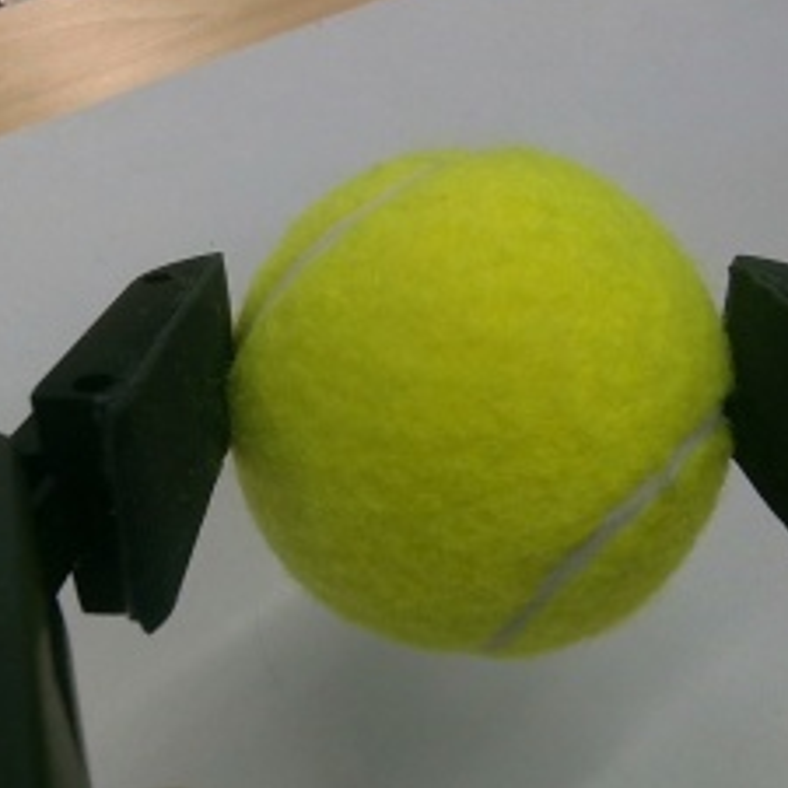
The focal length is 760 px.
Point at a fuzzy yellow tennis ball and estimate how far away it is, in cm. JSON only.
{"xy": [481, 379], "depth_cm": 8.8}
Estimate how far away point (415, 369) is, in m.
0.089
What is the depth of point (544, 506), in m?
0.090
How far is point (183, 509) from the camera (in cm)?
9.1
